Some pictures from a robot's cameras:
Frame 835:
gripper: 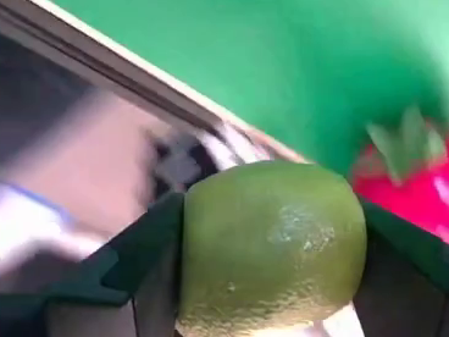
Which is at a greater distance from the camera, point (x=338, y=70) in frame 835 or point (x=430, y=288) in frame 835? Comparing point (x=338, y=70) in frame 835 with point (x=430, y=288) in frame 835, the object at greater depth is point (x=338, y=70) in frame 835.
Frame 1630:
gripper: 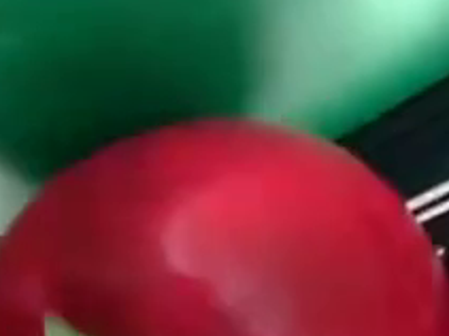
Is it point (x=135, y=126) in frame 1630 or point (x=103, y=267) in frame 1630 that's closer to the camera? Of the two, point (x=135, y=126) in frame 1630 and point (x=103, y=267) in frame 1630, the one nearest the camera is point (x=103, y=267) in frame 1630.
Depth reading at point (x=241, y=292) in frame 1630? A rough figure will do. Point (x=241, y=292) in frame 1630 has a depth from the camera of 78 mm.
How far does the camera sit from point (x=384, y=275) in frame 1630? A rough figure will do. From the look of it, point (x=384, y=275) in frame 1630 is 84 mm from the camera.
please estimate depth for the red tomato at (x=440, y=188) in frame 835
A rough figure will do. The red tomato at (x=440, y=188) in frame 835 is at a depth of 172 mm.
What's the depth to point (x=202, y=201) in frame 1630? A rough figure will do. The camera depth at point (x=202, y=201) in frame 1630 is 81 mm.
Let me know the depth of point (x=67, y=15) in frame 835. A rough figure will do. The camera depth at point (x=67, y=15) in frame 835 is 157 mm.
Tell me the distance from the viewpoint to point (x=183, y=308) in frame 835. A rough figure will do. The estimated depth of point (x=183, y=308) in frame 835 from the camera is 85 mm.
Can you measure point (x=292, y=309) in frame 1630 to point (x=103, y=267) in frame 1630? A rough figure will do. The vector from point (x=292, y=309) in frame 1630 to point (x=103, y=267) in frame 1630 has a length of 22 mm.
